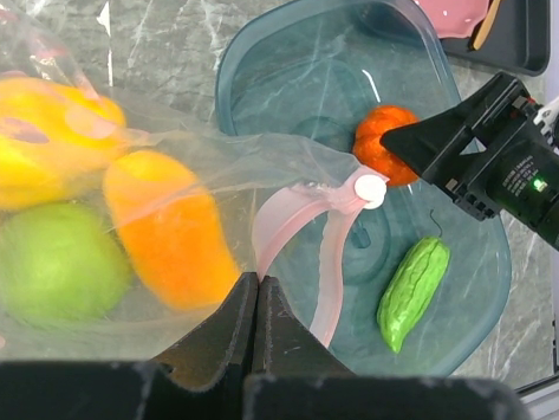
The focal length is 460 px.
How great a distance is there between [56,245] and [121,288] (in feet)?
0.160

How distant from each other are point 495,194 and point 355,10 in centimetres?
20.3

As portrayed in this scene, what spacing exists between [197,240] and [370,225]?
264 mm

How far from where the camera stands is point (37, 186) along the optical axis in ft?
0.904

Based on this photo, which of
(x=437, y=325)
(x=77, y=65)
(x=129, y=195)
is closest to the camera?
(x=129, y=195)

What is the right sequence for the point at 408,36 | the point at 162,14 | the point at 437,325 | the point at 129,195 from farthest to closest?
the point at 437,325
the point at 408,36
the point at 162,14
the point at 129,195

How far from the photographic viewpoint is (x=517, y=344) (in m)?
0.623

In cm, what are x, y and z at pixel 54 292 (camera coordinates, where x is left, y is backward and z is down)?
(13.3, -27.2, 4.9)

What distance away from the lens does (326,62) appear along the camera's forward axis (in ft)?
1.574

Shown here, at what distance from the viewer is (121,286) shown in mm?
295

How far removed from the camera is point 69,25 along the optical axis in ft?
1.190

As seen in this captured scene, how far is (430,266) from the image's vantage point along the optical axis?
1.575ft

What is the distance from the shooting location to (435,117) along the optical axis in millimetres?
393

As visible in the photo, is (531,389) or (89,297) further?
(531,389)

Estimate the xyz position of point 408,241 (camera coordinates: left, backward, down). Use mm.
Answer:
(-147, -527, 37)

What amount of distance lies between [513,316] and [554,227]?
35.0 centimetres

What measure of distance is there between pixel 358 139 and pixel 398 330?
0.650 feet

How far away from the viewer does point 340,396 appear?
31 millimetres

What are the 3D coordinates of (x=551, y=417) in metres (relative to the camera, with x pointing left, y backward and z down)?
(-0.397, -0.654, 0.302)

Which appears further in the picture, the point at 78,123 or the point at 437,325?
the point at 437,325

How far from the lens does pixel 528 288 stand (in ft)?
2.095

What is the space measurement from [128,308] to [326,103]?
0.939 feet

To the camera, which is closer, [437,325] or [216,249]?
[216,249]
